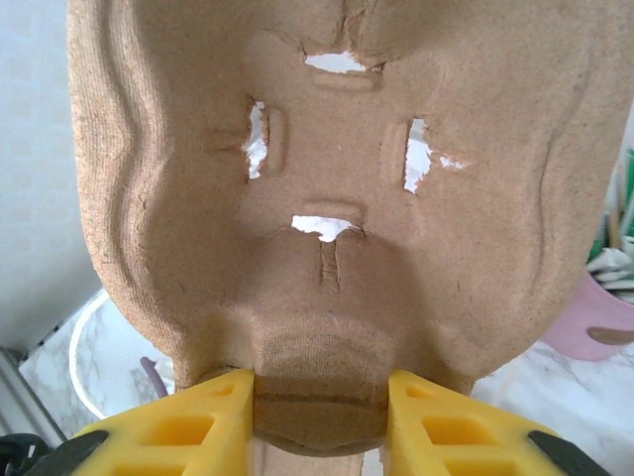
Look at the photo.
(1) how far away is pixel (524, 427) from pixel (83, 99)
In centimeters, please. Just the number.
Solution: 9.5
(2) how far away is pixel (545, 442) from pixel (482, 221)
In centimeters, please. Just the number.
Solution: 4.5
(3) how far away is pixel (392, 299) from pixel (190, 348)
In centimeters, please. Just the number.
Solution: 4.8
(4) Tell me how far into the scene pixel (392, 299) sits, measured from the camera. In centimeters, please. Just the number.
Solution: 9.2
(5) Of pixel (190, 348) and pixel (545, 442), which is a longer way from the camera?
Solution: pixel (190, 348)
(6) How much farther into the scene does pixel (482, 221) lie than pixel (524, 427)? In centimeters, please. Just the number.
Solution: 2.3
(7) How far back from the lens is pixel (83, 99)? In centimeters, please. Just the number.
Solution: 6.9
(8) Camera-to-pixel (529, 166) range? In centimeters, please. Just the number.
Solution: 7.7
